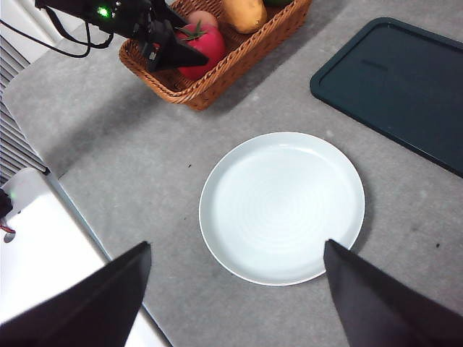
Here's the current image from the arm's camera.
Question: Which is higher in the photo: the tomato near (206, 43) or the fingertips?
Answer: The tomato near (206, 43).

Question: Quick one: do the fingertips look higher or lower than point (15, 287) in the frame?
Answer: Higher.

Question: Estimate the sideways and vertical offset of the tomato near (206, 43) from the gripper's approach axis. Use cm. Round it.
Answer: Left 4 cm, then up 7 cm.

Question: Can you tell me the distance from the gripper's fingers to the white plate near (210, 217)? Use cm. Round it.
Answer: Approx. 27 cm.

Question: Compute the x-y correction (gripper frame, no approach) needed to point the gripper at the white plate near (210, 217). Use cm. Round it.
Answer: Left 3 cm, then down 12 cm.

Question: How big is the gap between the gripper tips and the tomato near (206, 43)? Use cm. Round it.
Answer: Approx. 40 cm.

